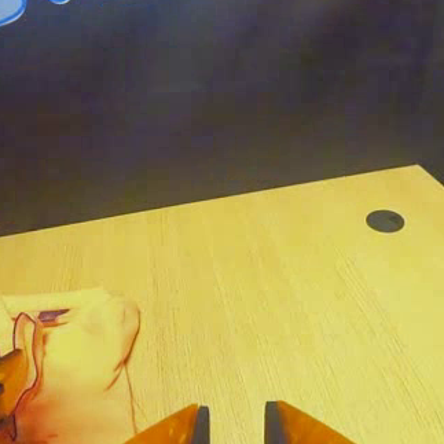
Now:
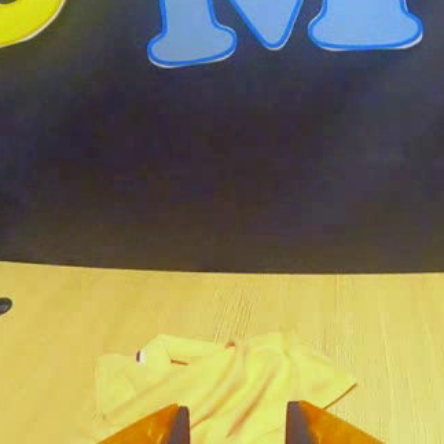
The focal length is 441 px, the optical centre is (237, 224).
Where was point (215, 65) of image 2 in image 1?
[7, 27]
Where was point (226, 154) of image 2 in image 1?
[28, 112]
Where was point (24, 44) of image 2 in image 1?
out of view
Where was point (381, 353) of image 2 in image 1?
[211, 276]
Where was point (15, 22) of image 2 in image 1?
out of view
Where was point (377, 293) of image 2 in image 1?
[200, 222]
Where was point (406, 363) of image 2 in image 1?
[237, 280]
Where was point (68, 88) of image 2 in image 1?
out of view
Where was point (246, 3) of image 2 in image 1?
out of view
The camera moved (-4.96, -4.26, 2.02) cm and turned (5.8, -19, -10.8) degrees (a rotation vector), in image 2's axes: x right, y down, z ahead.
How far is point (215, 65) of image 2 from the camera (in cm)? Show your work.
Same point in image 1: (7, 27)
Lens distortion: too large to triangulate
Depth by eye ≈ 56.3 cm
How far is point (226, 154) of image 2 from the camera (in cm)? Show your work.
Same point in image 1: (28, 112)
Lens distortion: too large to triangulate
Depth by eye ≈ 62.6 cm
